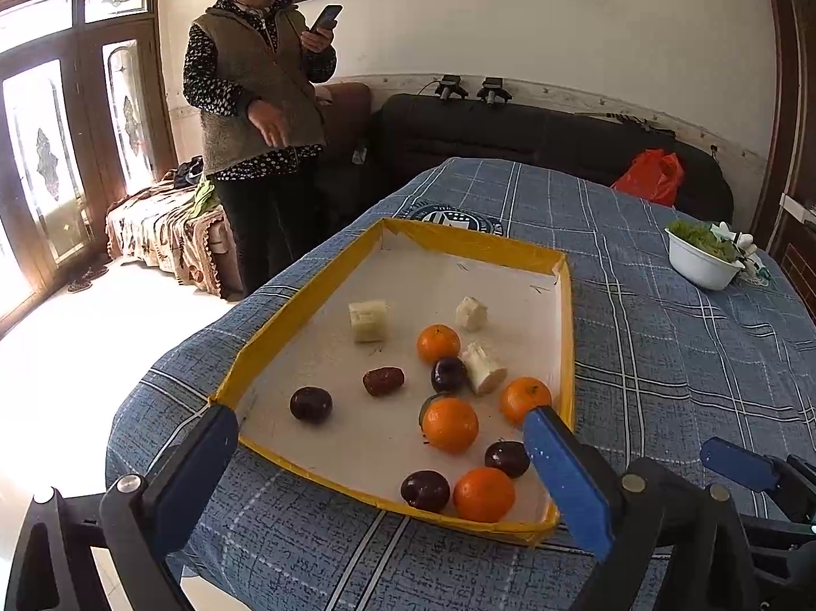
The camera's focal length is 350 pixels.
How far is the whole yellow-rimmed tray at <422, 268> located from the red bag at <655, 174>? 1069 mm
Width across the dark plum at <311, 405>, please. 29 mm
